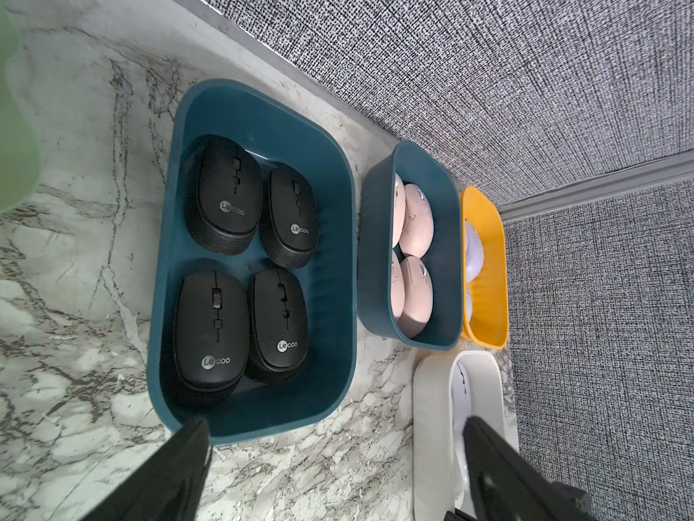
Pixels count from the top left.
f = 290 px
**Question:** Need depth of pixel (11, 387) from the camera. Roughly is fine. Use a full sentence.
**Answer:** The distance from the camera to pixel (11, 387) is 156mm.

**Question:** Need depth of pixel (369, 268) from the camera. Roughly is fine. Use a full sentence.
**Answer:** The camera is separated from pixel (369, 268) by 337mm.

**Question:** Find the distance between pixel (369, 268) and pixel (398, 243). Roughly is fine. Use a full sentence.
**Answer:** As the crow flies, pixel (369, 268) to pixel (398, 243) is 111mm.

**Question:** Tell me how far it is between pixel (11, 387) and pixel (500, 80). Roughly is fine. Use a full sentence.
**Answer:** The 3D distance between pixel (11, 387) and pixel (500, 80) comes to 566mm.

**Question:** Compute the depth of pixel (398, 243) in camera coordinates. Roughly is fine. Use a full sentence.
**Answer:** The estimated depth of pixel (398, 243) from the camera is 432mm.

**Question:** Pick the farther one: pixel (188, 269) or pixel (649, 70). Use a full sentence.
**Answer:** Of pixel (188, 269) and pixel (649, 70), the one with the larger depth is pixel (649, 70).

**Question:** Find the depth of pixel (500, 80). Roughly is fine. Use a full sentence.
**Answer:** Along the camera's viewing axis, pixel (500, 80) is 417mm out.

